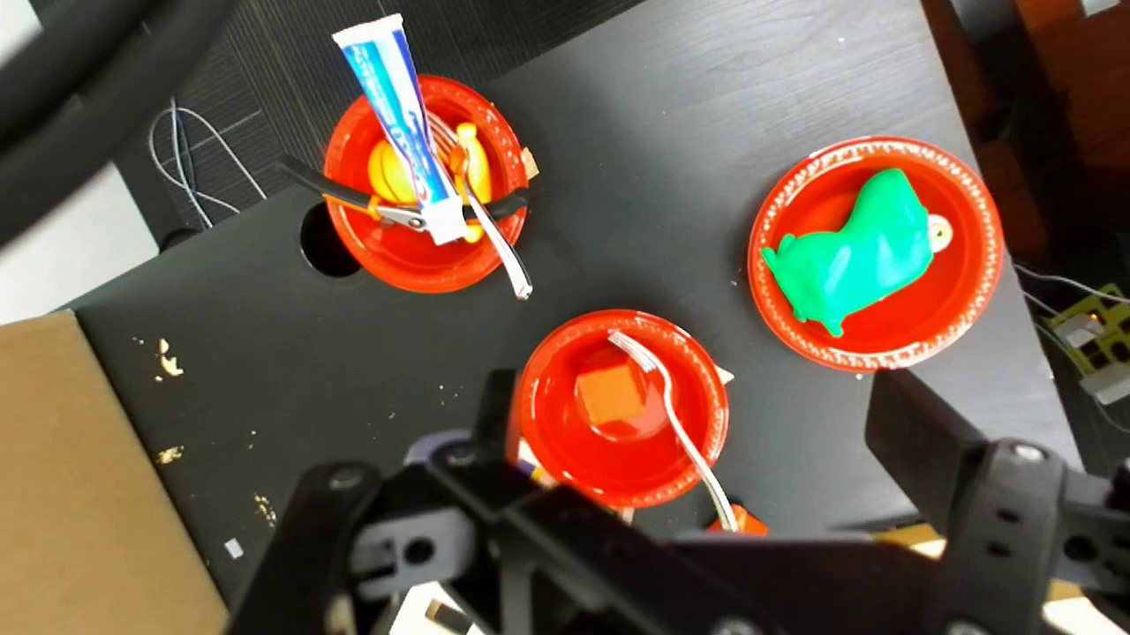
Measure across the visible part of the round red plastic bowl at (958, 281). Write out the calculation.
Actual size ≈ 18.9 cm
Edge pixels: (748, 274), (1002, 232)
Apparent size = √((1002 - 748)² + (274 - 232)²) = 257 px
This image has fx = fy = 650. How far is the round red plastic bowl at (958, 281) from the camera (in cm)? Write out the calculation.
Depth = focal length × actual size / apparent size = 650 × 18.9 / 257 = 47.8 cm
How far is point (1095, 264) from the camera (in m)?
1.122
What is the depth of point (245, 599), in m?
0.083
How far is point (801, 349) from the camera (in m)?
0.515
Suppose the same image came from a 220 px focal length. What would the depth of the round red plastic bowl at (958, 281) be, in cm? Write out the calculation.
Depth = focal length × actual size / apparent size = 220 × 18.9 / 257 = 16.2 cm
